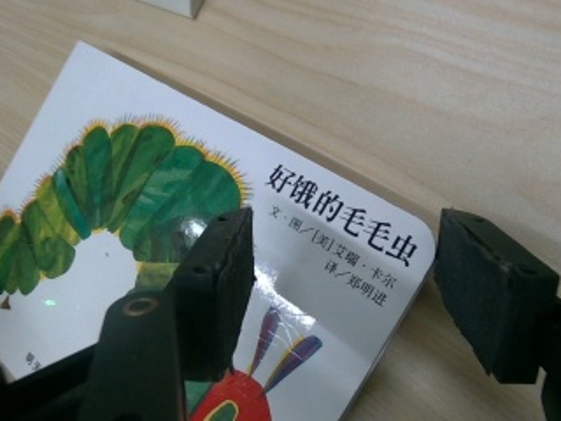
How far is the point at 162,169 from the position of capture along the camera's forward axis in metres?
0.16

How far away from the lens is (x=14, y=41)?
8.88 inches

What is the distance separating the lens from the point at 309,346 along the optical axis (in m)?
0.10

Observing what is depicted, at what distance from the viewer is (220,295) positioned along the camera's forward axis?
0.237ft

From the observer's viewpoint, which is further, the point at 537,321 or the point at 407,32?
the point at 407,32

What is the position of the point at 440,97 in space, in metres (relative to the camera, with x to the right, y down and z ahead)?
(0.054, -0.038, 0.124)

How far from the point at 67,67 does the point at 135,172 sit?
7.8 centimetres

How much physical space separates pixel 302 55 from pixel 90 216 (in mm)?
112

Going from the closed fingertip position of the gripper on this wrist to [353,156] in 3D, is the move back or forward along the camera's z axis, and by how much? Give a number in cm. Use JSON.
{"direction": "forward", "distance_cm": 2.2}

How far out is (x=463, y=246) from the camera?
8.0 centimetres

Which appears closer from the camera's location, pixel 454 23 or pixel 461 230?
pixel 461 230

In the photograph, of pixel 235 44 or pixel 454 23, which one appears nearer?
pixel 454 23

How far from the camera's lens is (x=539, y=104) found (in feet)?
0.36

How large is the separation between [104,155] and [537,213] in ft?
0.55

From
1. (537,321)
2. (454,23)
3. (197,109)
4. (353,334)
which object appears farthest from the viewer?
(197,109)

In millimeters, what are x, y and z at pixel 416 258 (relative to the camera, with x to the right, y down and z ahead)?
(34, 12, 94)

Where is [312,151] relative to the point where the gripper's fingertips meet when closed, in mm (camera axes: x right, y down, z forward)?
(-6, -28, 29)

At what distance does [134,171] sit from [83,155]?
0.03 m

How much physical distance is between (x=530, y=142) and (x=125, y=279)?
0.505 feet

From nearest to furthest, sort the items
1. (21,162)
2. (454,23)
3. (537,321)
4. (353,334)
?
1. (537,321)
2. (353,334)
3. (454,23)
4. (21,162)

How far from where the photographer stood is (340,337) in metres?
0.10

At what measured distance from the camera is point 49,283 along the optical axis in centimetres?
17.8

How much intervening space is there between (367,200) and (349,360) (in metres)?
0.04

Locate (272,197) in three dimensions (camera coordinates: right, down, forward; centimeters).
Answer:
(-0.2, -0.4, 12.5)

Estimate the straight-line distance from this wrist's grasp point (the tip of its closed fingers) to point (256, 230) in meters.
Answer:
0.03

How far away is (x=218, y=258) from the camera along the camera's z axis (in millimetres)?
76

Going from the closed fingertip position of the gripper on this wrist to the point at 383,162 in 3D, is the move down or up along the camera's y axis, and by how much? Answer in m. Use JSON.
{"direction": "up", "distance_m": 0.023}
